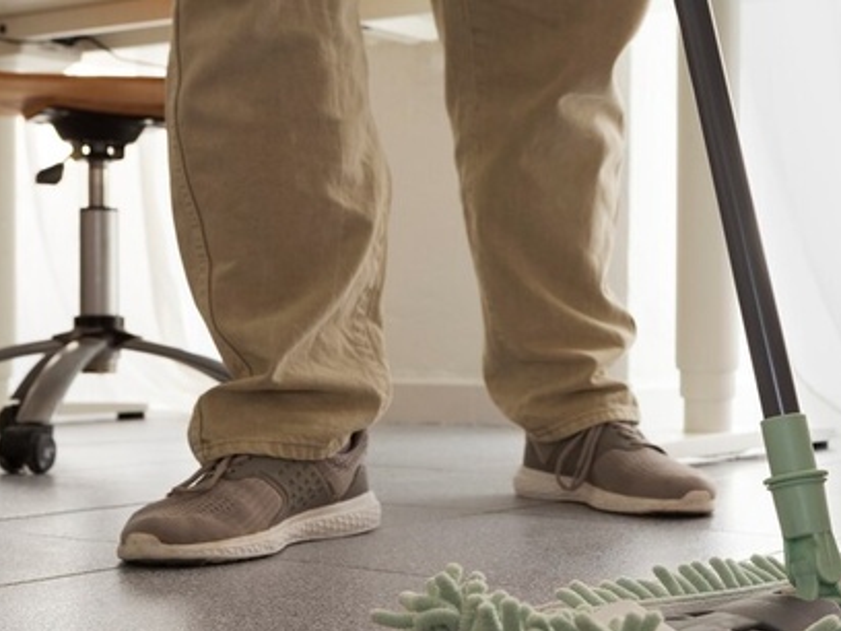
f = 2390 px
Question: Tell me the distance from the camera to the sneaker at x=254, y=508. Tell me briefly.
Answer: That's 1.89 metres.

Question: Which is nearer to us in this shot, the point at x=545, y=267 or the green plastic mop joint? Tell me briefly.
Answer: Pretty sure it's the green plastic mop joint.

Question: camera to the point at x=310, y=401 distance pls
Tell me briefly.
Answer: Close to 1.97 metres.

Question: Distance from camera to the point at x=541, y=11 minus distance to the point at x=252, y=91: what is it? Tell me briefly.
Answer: The point at x=541, y=11 is farther by 0.29 metres.

